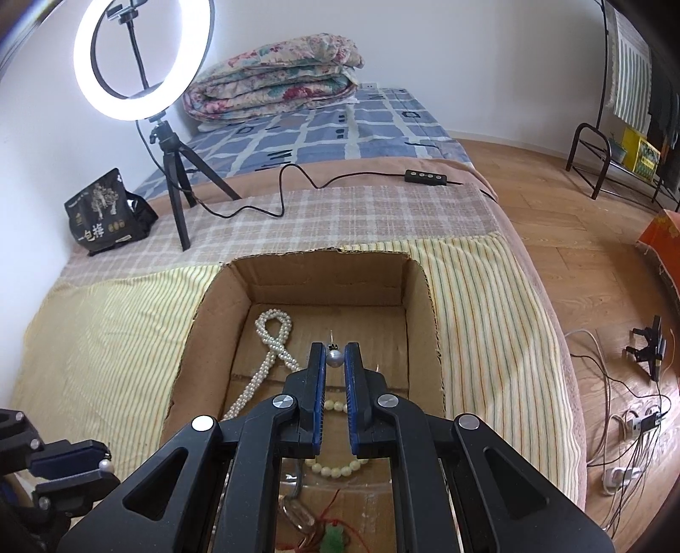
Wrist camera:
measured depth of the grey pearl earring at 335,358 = 4.8 in
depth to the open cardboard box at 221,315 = 8.3 in
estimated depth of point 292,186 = 16.2 in
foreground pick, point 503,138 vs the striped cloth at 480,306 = The striped cloth at 480,306
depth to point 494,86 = 38.1 in
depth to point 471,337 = 8.1 in
